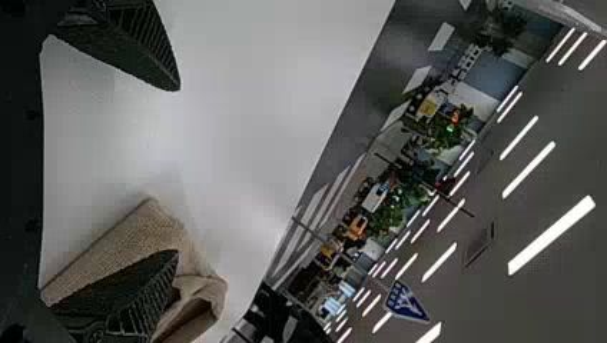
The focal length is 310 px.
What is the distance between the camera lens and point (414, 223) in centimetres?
784.0

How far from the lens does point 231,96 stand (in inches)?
10.78

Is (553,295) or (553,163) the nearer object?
(553,295)

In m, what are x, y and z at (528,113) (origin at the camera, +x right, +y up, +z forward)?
(4.957, 1.250, 6.756)

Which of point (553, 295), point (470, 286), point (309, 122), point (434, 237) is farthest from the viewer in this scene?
point (434, 237)

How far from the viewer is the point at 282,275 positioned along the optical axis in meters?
6.22

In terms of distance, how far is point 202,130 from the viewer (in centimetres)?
26.8

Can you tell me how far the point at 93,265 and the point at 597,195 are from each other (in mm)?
4356

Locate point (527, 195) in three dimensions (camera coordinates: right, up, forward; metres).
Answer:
(3.253, -0.362, 4.464)

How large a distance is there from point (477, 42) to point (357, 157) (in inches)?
209.53

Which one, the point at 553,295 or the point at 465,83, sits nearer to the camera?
the point at 553,295

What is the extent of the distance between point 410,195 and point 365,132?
3.43 metres

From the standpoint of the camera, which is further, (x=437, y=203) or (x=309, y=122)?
(x=437, y=203)

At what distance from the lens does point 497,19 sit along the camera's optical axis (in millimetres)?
7972

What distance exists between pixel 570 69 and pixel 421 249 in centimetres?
487.2

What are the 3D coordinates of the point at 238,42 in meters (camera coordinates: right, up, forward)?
(-0.051, 0.100, 0.240)

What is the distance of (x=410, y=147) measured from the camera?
7.78 meters

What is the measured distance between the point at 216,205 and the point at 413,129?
7830mm

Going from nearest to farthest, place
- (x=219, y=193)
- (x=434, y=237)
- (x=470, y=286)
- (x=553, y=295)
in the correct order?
(x=219, y=193)
(x=553, y=295)
(x=470, y=286)
(x=434, y=237)

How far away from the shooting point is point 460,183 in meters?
7.54

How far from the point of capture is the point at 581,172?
3.69m

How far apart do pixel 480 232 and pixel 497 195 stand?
86.5 centimetres

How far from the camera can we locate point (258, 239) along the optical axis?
59.5cm
